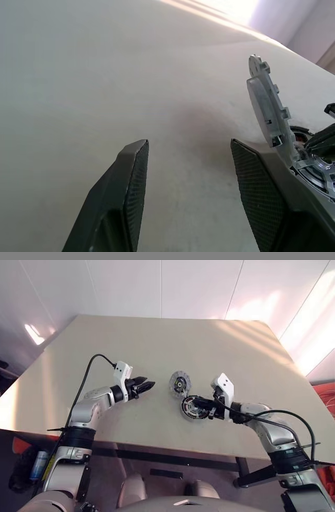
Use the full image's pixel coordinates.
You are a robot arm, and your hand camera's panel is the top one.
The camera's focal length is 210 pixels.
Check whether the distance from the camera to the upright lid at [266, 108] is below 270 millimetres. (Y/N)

Y

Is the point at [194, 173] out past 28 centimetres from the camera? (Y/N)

N

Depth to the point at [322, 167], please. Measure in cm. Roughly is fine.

20 centimetres

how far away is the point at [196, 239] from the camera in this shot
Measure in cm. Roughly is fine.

14 centimetres

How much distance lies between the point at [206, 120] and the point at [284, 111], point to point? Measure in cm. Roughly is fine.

9 centimetres

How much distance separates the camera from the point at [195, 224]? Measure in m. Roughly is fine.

0.14 metres

